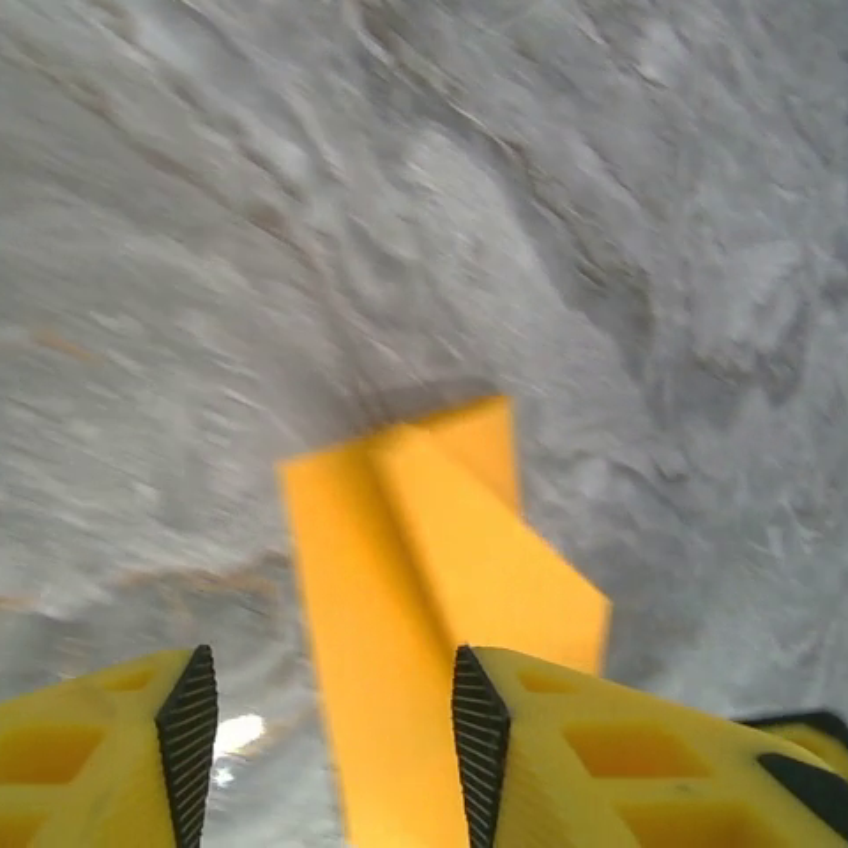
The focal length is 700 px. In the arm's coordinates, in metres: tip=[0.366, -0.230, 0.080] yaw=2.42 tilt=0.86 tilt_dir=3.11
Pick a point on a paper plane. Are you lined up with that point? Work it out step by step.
Paper plane: pixel (431, 585)
Going straight down, the gripper lands at: (117, 607)
Error right in the image ≈ 0.092 m
Error up in the image ≈ -0.004 m
Image right, in the arm's axes = (cos(yaw), sin(yaw)) = (cos(2.42), sin(2.42)) = (-0.751, 0.661)
Image up, in the arm's axes = (-sin(yaw), cos(yaw)) = (-0.661, -0.751)
Move = error right * image right + error up * image up = 0.092 * (-0.751, 0.661) + (-0.004) * (-0.661, -0.751) = (-0.066, 0.064) m
Target = tip + move = (0.366, -0.230) + (-0.066, 0.064) = (0.300, -0.166) m
Length of the move = sqrt((-0.066)^2 + 0.064^2) = 0.092 m
Lined up (within 0.02 m)? 0.092 >= 0.02, so no
